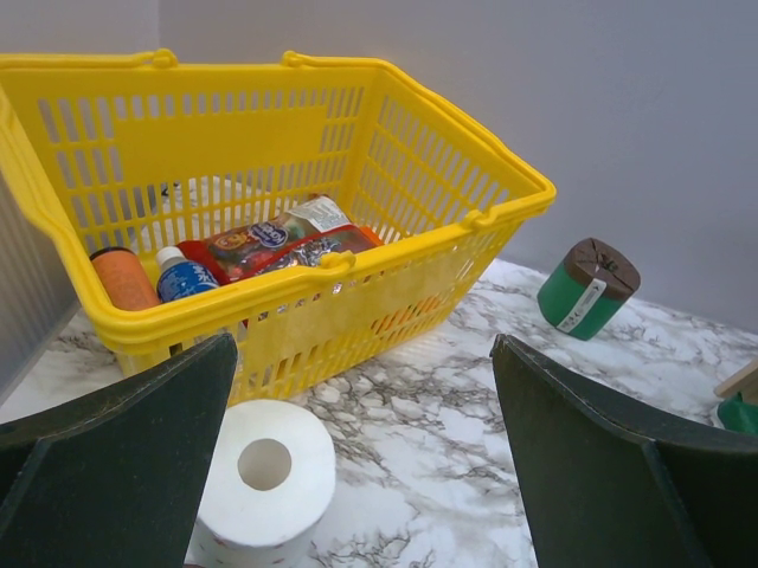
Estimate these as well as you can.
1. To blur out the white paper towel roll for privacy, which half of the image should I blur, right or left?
left
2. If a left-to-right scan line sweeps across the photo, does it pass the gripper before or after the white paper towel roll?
after
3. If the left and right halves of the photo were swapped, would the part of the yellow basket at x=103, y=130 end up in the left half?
no
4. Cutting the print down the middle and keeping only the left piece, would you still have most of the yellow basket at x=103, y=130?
yes
